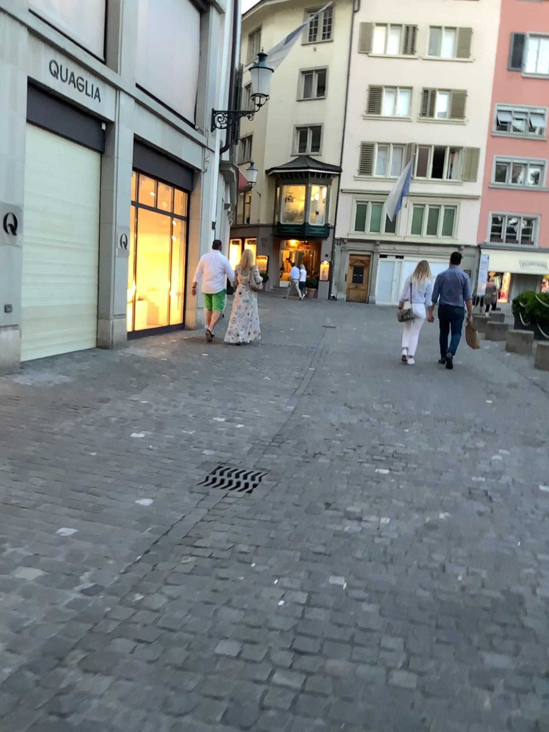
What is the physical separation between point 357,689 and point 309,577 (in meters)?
0.73

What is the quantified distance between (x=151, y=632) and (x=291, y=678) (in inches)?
21.6

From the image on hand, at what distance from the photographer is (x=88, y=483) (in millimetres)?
3645

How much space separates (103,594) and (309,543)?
103 cm

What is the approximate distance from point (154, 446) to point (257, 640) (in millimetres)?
2466

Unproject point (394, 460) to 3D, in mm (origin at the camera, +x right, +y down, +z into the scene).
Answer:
(888, 750, 4465)

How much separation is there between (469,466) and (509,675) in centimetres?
249

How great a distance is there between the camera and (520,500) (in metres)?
3.79

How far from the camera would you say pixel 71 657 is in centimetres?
205

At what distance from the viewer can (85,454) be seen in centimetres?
414

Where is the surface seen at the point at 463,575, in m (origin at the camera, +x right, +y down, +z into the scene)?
(0.85, 0.97, 2.74)

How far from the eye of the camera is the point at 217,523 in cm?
321

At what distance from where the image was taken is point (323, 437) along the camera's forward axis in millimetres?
4980

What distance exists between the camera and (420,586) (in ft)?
8.59

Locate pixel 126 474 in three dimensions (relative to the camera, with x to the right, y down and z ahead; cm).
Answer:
(-93, 74, 385)

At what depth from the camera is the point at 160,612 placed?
2.34m

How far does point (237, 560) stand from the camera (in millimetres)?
2795
